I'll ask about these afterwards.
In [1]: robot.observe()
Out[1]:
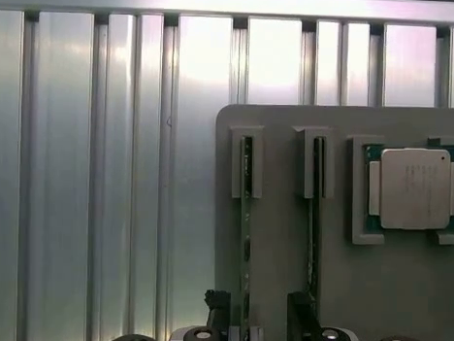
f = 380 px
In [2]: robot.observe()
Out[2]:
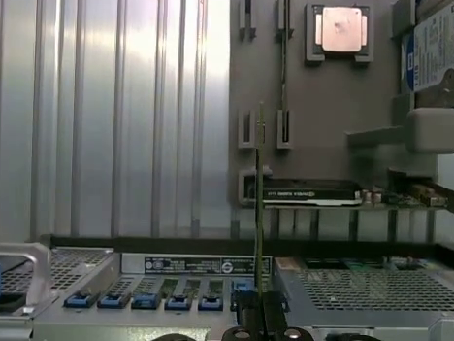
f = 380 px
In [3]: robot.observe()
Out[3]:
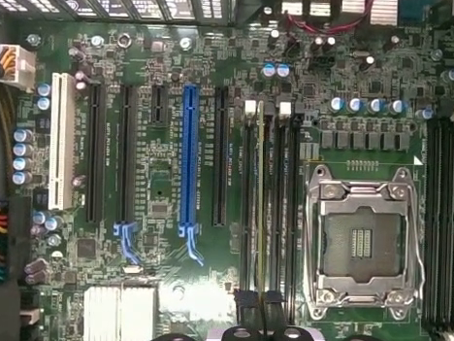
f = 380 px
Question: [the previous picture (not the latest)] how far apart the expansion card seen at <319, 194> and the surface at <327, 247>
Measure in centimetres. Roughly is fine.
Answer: 9 cm.

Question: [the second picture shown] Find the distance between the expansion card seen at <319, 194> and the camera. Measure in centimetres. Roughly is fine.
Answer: 30 cm.

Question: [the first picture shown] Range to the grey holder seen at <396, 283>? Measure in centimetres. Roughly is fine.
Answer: 21 cm.

